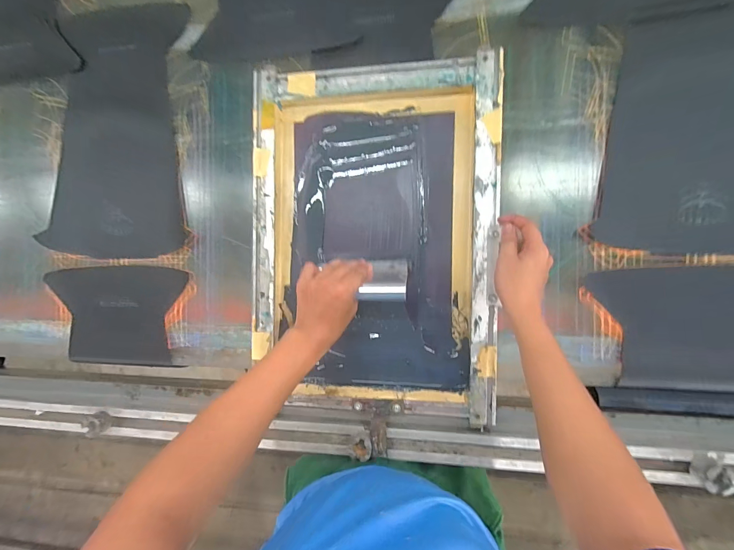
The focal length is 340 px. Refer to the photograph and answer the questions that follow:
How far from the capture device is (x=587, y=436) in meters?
0.34

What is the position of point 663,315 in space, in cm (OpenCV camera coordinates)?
(44.3, 6.0, 50.7)

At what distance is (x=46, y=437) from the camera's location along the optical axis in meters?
1.45

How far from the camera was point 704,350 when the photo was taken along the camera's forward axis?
0.49 m

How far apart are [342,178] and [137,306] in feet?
1.52

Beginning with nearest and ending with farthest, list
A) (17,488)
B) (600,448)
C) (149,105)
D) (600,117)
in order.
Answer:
1. (600,448)
2. (600,117)
3. (149,105)
4. (17,488)

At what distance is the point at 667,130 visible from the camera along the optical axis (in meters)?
0.50

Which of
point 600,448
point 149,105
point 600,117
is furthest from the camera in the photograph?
point 149,105

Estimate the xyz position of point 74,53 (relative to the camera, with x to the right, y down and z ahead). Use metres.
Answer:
(-0.532, -0.403, 0.616)

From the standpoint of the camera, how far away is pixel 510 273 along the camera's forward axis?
43.1 cm

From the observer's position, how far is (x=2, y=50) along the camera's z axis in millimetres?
622

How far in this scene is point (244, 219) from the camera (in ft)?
2.00

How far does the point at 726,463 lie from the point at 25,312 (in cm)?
120.4

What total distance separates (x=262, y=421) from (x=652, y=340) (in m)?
0.57

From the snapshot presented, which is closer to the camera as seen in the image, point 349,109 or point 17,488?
point 349,109

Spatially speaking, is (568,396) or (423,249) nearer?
(568,396)

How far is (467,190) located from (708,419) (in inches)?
19.05

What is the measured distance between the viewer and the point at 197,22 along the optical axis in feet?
1.93

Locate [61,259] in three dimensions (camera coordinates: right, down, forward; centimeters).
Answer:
(-59.5, -3.0, 66.0)

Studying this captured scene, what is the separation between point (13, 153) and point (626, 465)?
1072mm

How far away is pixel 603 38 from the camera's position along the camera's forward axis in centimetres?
49.1

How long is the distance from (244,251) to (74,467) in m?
1.62

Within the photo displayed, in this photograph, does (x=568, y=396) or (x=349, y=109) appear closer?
(x=568, y=396)
